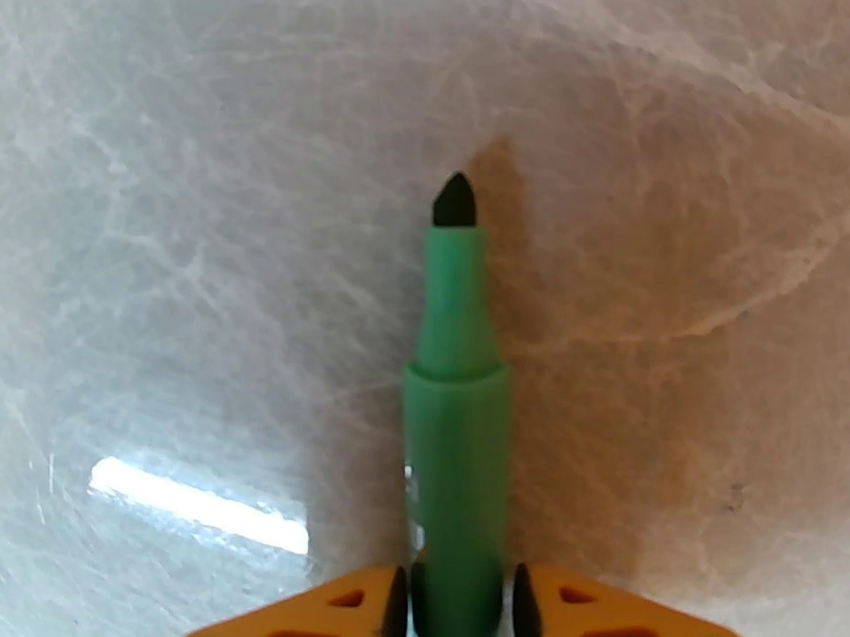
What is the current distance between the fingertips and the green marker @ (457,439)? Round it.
Around 3 centimetres to the green marker @ (457,439).
